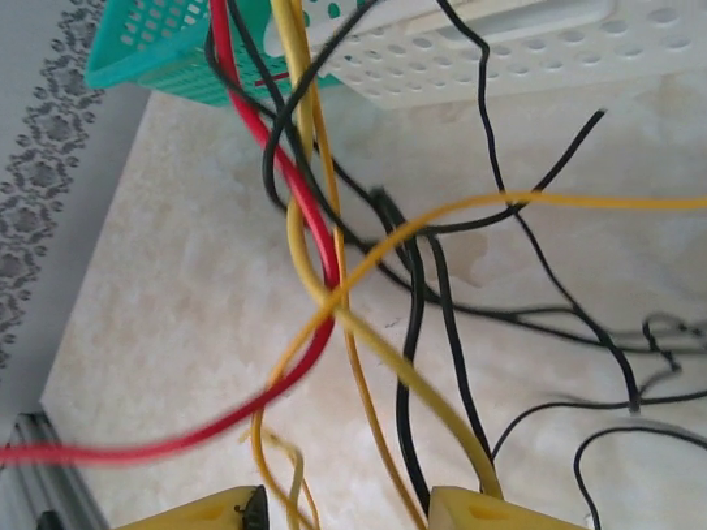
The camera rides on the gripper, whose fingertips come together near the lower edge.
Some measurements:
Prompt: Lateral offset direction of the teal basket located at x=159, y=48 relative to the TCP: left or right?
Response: Left.

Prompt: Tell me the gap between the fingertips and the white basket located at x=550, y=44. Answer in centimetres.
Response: About 18.6 centimetres.

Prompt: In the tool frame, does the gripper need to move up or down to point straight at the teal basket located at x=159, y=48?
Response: Up.

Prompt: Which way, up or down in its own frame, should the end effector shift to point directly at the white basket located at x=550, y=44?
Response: Up.

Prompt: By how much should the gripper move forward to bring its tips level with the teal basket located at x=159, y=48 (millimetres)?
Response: About 264 millimetres.

